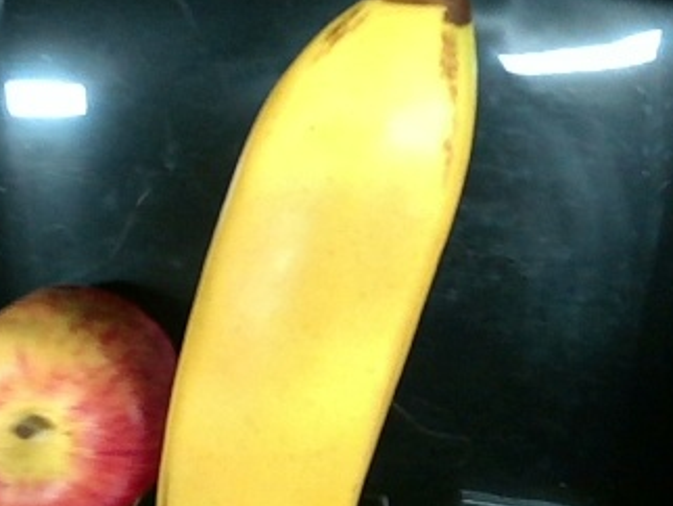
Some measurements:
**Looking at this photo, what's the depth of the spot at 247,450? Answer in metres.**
0.122 metres

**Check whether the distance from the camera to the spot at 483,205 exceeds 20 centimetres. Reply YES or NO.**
YES

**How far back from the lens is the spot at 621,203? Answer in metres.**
0.268 metres

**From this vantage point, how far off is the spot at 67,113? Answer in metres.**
0.268 metres

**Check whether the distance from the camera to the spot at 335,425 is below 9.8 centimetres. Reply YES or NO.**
NO

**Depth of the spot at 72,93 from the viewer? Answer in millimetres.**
267 millimetres

